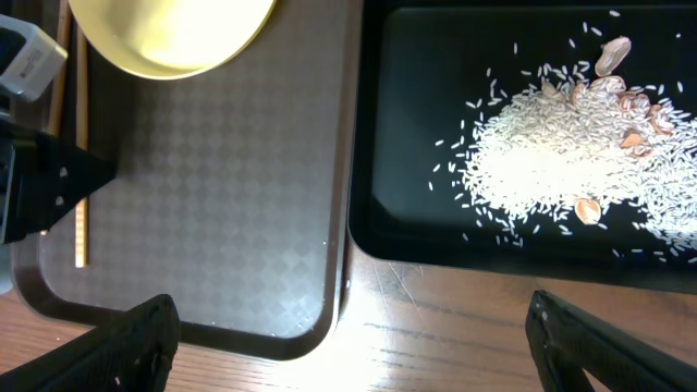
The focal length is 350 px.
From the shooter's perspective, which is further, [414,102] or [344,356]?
[344,356]

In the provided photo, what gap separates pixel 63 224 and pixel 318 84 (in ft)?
0.866

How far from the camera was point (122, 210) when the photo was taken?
30.6 cm

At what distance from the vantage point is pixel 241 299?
291 mm

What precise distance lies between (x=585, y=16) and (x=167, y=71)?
0.309 meters

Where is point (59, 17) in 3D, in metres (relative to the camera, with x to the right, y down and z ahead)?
(-0.247, -0.153, 0.303)

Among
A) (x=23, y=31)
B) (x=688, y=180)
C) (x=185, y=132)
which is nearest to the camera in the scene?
(x=23, y=31)

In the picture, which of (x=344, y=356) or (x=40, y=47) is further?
(x=344, y=356)

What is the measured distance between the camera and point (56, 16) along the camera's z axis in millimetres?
303

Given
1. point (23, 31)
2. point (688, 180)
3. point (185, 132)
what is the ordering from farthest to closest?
point (185, 132) → point (688, 180) → point (23, 31)

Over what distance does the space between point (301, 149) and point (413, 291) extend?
0.138m

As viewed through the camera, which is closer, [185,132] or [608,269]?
[608,269]

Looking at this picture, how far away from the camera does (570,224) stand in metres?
0.244

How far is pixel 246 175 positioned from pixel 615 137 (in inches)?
10.44

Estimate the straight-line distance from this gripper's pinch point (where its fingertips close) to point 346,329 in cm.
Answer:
19.8

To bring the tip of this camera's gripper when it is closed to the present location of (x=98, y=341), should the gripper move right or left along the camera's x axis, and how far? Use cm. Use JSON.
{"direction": "left", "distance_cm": 4.8}

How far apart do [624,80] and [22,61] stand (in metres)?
0.380

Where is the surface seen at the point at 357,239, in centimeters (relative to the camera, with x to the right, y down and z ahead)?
(0.9, 3.1, 25.0)

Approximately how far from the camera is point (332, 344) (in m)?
0.282

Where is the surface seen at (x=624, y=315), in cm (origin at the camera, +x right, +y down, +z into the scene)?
(19.5, 8.4, 24.4)

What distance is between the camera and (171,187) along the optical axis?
296mm

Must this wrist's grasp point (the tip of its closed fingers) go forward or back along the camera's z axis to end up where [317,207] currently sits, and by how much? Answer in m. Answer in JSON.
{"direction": "forward", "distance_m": 0.180}

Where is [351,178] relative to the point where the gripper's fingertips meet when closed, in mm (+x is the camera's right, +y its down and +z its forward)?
(4, -47, 158)

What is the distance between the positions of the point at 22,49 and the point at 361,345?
0.299 metres

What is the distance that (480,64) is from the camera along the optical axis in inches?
9.76

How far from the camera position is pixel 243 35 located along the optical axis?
0.272m

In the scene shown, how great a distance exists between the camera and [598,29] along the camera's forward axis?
233 mm
